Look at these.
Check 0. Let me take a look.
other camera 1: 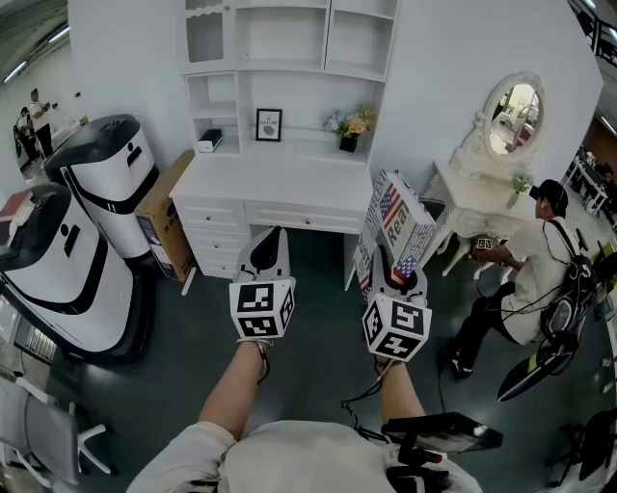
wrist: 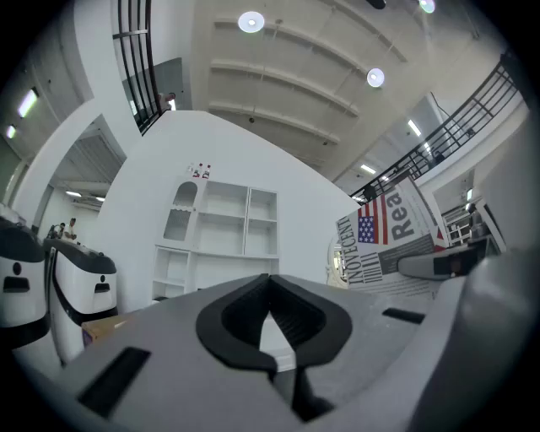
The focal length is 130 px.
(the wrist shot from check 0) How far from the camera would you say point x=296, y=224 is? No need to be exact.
1.5m.

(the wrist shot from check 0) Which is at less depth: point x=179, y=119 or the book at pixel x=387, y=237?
The book at pixel x=387, y=237.

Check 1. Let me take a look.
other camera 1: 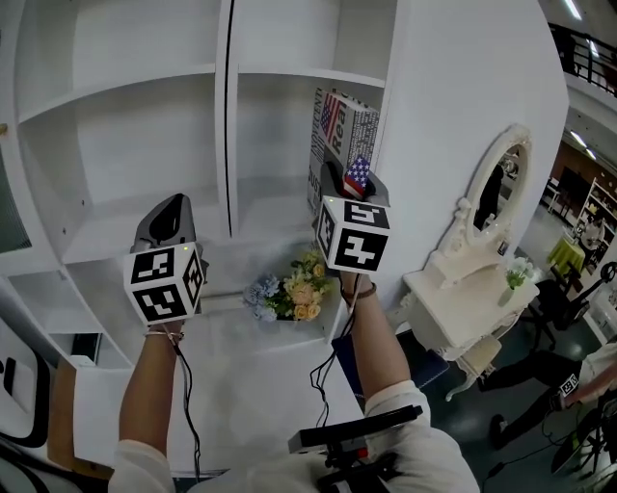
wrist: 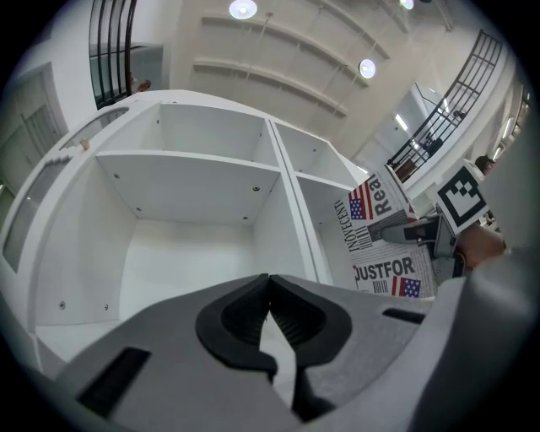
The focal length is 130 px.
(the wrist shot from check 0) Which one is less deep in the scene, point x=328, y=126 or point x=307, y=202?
Point x=307, y=202.

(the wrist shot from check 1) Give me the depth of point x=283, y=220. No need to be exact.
0.2m.

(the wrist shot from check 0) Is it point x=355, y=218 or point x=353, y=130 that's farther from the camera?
Point x=353, y=130.

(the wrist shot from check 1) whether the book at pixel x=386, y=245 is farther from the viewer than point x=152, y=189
No.

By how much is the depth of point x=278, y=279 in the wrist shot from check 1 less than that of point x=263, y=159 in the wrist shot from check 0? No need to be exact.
1.6m.

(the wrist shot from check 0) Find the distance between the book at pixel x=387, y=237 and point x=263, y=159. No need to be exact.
1.8m.

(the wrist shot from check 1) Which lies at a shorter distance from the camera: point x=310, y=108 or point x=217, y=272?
Point x=217, y=272.

